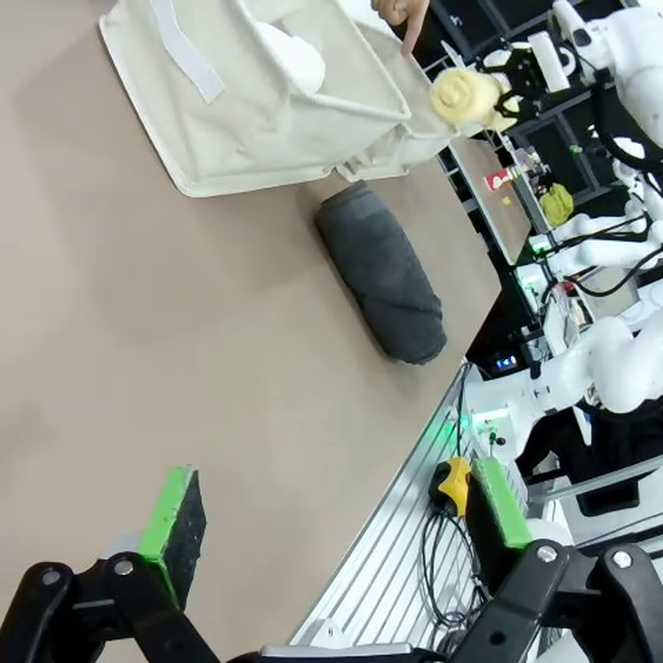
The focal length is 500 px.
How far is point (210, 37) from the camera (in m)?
0.329
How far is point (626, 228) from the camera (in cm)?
211.8
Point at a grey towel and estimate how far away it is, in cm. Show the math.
Position in the image: (381, 272)
Opposite edges: (338, 194), (430, 360)
Apparent size = √((430 − 338)² + (360 − 194)²) = 190 px
Actual size ≈ 20.4 cm
Distance from the camera = focal length × actual size ÷ apparent size = 500 × 20.4 ÷ 190 = 53.7 cm
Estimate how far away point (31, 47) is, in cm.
30.3
